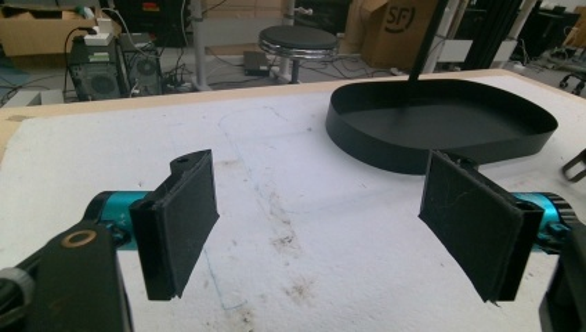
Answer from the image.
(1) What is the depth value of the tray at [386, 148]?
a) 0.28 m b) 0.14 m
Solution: a
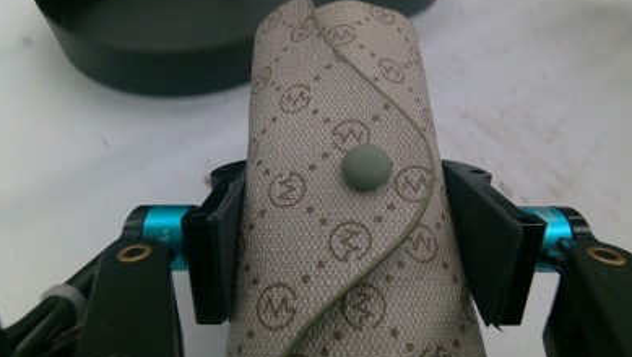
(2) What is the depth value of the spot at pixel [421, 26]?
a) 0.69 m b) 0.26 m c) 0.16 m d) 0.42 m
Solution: b
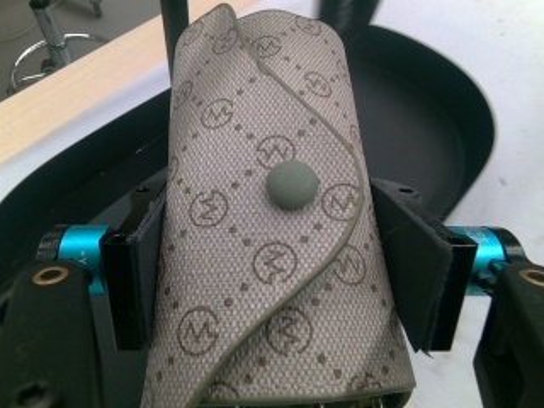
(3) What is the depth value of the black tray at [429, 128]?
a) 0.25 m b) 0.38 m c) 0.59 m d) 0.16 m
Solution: a
